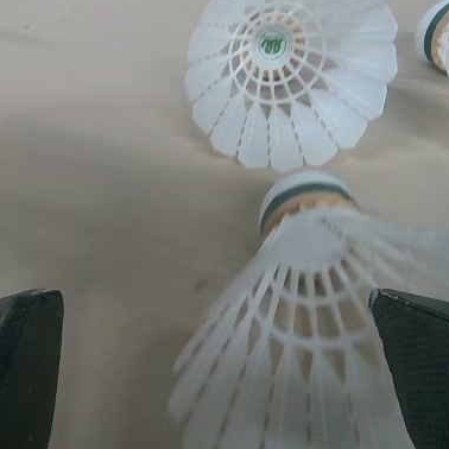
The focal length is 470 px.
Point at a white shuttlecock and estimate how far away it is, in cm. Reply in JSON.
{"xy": [292, 55], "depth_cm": 17.6}
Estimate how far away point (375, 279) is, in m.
0.13
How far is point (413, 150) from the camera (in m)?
0.18
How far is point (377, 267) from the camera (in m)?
0.13
